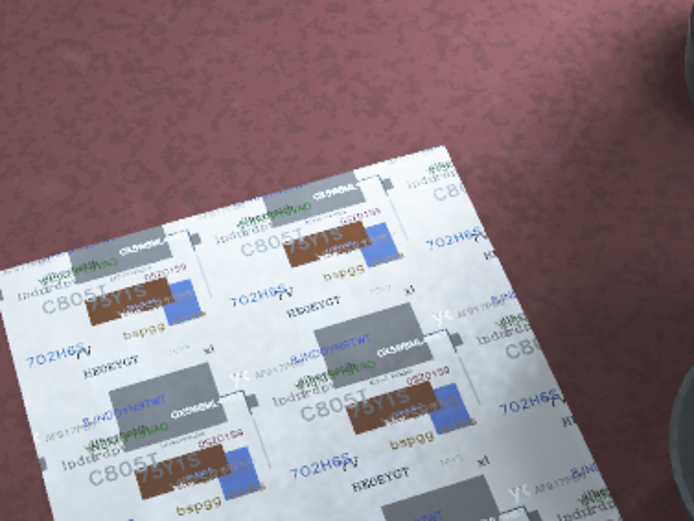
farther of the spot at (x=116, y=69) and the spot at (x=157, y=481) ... the spot at (x=116, y=69)
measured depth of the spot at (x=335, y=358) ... 0.778 metres
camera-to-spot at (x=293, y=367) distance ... 0.776 metres
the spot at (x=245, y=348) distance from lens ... 0.783 metres
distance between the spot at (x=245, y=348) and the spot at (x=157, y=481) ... 0.071 metres
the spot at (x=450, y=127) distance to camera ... 0.850 metres
